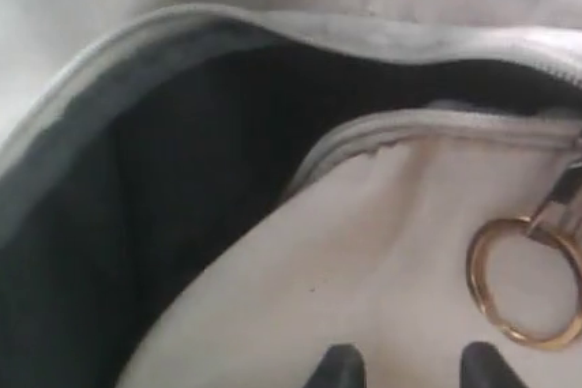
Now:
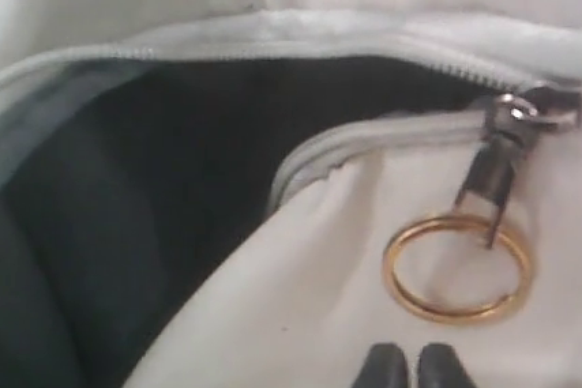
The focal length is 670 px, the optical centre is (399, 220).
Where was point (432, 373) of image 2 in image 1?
on the gripper
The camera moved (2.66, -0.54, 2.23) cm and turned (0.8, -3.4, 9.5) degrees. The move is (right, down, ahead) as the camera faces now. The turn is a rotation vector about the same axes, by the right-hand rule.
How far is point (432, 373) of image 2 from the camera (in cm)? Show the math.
Match in image 1: it moves with the camera, so can't triangulate
Depth ≈ 10.3 cm
